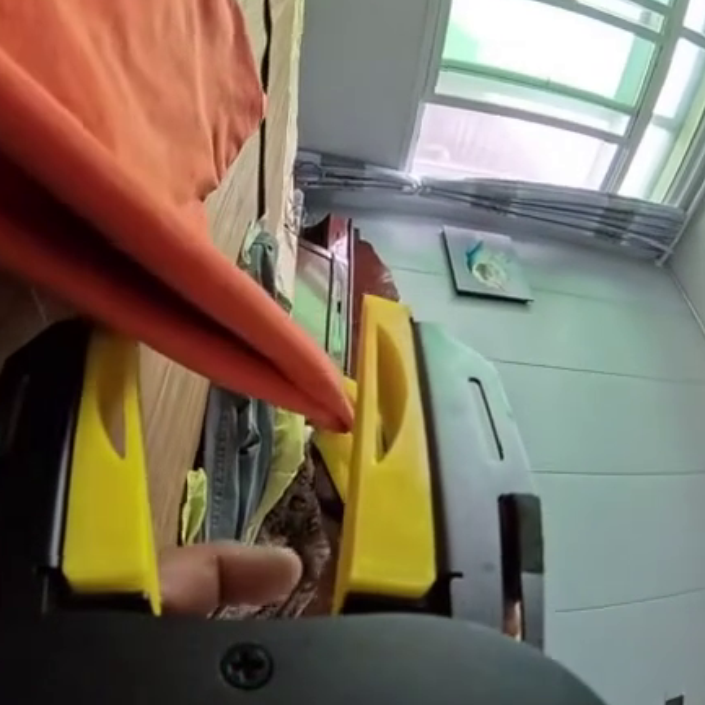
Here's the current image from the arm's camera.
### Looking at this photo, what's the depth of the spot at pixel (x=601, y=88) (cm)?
About 233.5 centimeters from the camera.

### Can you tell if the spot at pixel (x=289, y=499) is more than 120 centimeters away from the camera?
no

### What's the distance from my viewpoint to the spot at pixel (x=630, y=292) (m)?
The spot at pixel (x=630, y=292) sits about 2.902 meters away.

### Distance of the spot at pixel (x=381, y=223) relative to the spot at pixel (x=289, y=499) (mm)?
2270 millimeters or so.

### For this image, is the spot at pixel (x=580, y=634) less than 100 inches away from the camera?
yes

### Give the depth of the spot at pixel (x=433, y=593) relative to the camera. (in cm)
The camera is 6.8 centimeters from the spot at pixel (x=433, y=593).

